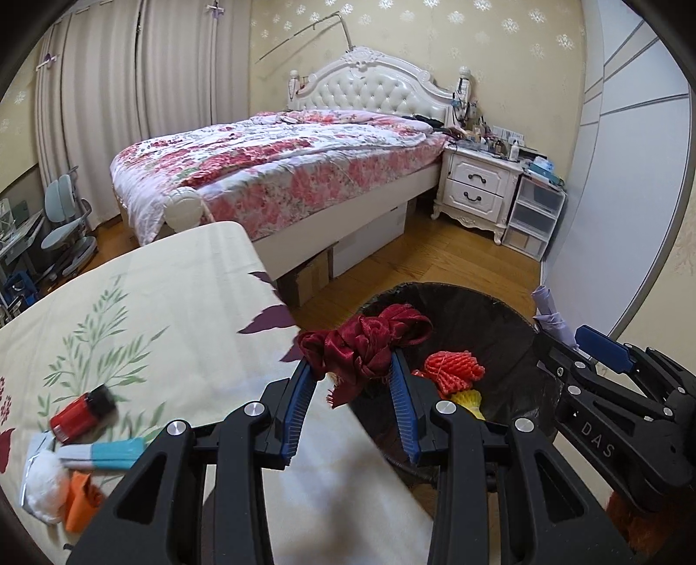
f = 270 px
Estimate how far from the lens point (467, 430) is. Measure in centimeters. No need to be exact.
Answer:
Approximately 6 cm
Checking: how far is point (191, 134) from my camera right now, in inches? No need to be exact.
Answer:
Approximately 60 in
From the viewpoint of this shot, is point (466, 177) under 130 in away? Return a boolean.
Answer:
True
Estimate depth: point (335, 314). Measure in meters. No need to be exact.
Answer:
Approximately 1.10 m
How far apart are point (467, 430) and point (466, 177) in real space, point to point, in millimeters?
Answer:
Approximately 1789 mm
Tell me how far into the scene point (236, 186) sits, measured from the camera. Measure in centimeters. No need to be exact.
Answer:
Approximately 59 cm
